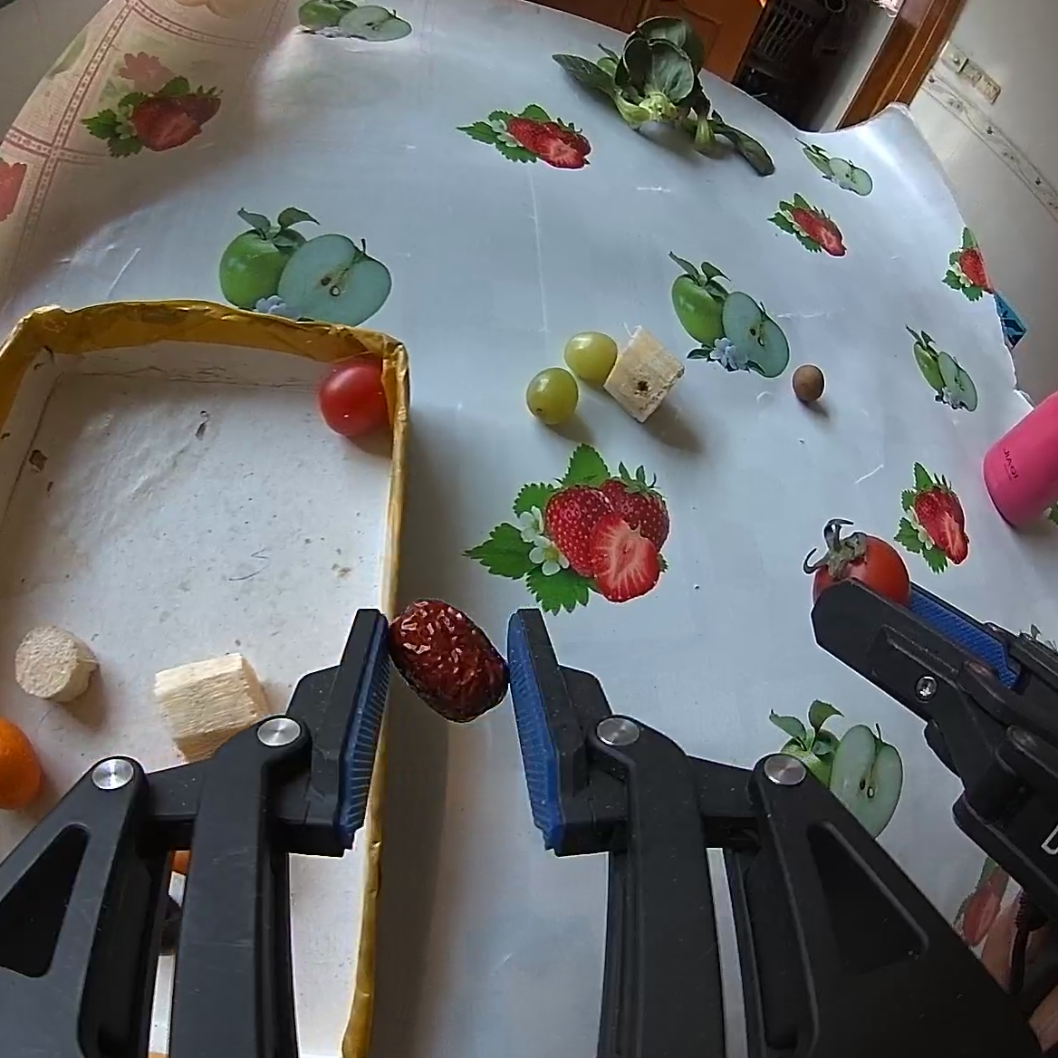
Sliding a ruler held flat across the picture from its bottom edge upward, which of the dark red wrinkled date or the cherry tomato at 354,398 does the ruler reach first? the dark red wrinkled date
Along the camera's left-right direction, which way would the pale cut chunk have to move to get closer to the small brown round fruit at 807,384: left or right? right
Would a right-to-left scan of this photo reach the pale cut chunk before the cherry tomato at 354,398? yes
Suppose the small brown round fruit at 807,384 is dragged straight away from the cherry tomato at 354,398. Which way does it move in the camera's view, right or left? right
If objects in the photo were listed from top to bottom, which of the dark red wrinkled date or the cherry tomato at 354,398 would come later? the dark red wrinkled date
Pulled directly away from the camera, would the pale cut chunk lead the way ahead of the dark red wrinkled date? yes
